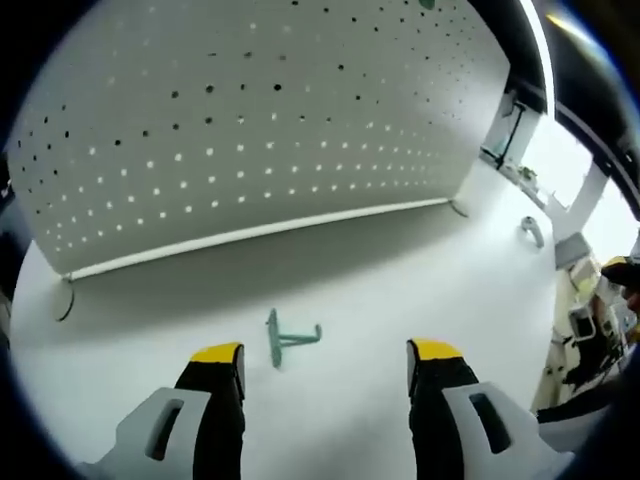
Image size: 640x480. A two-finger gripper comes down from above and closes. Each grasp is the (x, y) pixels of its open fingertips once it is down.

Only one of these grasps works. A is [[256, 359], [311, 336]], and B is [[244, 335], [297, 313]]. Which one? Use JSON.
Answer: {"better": "B", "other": "slips"}

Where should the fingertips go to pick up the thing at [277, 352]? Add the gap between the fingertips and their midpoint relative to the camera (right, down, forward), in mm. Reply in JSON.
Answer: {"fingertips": [[256, 335], [289, 319]], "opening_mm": 30, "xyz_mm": [-39, 65, 155]}

